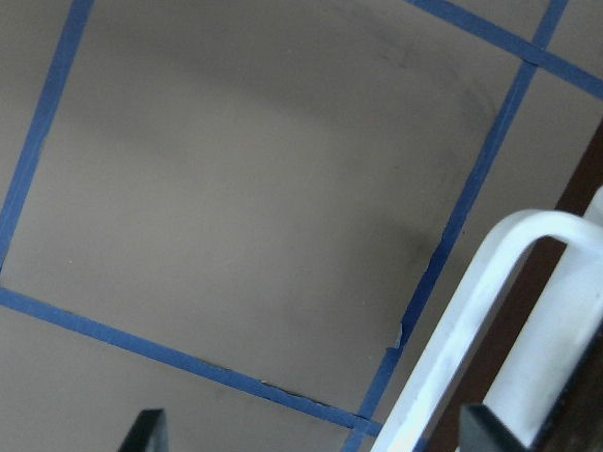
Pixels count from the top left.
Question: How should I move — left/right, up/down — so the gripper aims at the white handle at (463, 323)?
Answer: Right: 1.8 inches and up: 1.4 inches

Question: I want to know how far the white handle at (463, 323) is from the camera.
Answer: Approximately 5.8 inches

